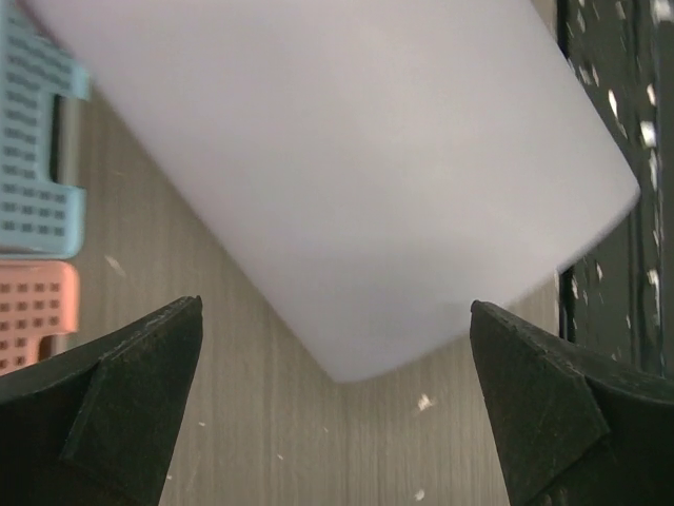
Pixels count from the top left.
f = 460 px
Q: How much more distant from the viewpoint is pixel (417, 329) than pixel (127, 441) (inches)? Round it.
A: 4 inches
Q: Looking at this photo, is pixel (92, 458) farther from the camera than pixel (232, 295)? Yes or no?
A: no
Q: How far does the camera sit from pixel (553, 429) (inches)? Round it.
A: 4 inches
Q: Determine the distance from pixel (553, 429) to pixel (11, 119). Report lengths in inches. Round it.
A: 17 inches
